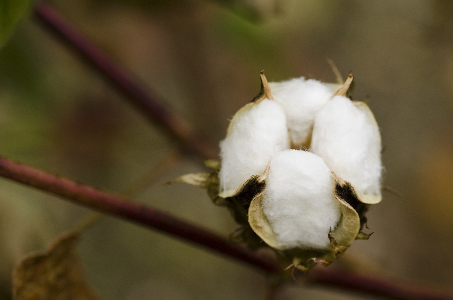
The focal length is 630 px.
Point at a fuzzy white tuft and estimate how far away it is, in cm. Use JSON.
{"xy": [301, 200], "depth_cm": 15.8}
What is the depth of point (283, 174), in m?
0.15
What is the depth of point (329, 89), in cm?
17.0
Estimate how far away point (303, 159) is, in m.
0.15
